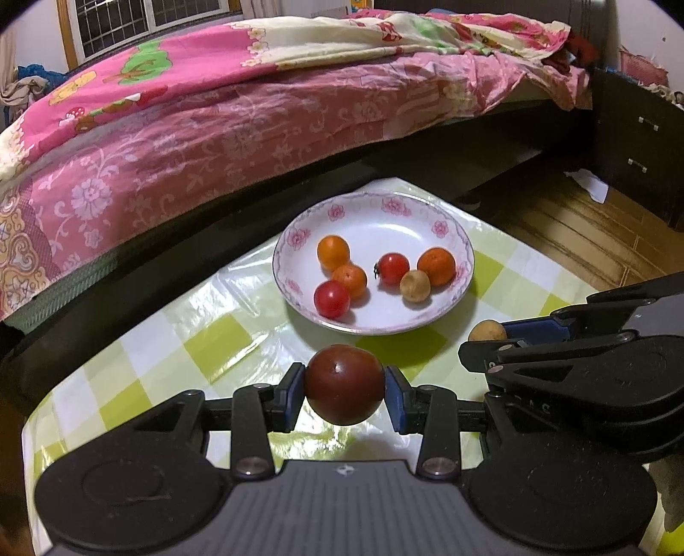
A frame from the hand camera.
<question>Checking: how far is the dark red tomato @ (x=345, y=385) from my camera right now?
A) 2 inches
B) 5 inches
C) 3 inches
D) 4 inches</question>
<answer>B)</answer>
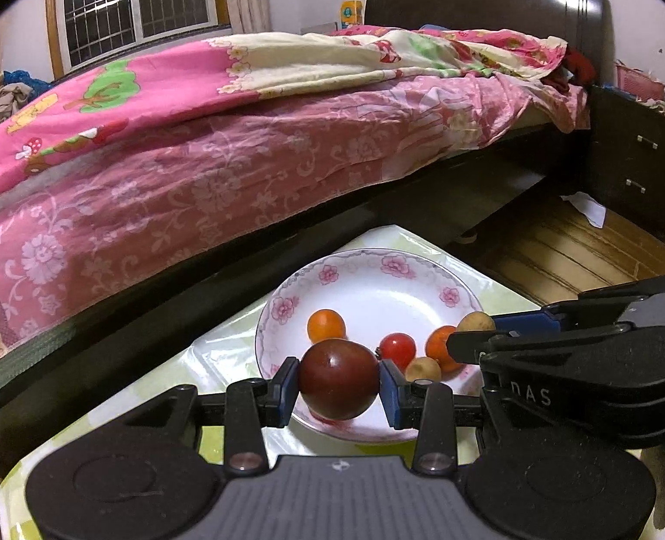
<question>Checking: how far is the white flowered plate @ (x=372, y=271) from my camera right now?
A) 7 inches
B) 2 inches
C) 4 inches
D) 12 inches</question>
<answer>D)</answer>
